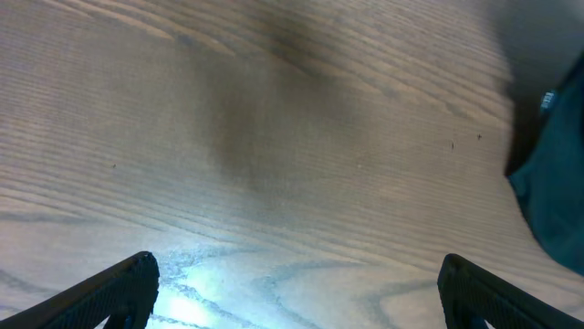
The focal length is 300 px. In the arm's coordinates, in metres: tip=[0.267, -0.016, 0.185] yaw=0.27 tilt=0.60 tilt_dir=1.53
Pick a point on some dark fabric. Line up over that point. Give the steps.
Dark fabric: pixel (546, 181)
Going straight down, the gripper lands at: (251, 222)
Offset right in the image ≈ 0.329 m
Offset up in the image ≈ 0.047 m
Image right, in the arm's axes = (cos(yaw), sin(yaw)) = (cos(0.27), sin(0.27)) = (0.964, 0.267)
Image up, in the arm's axes = (-sin(yaw), cos(yaw)) = (-0.267, 0.964)
Move = offset right × image right + offset up × image up = 0.329 × (0.964, 0.267) + 0.047 × (-0.267, 0.964) = (0.305, 0.133) m
New position = tip + move = (0.267, -0.016) + (0.305, 0.133) = (0.572, 0.117) m
Length of the move = √(0.305² + 0.133²) = 0.333 m
Lined up before moving (within 0.02 m)? 0.333 ≥ 0.02, so no
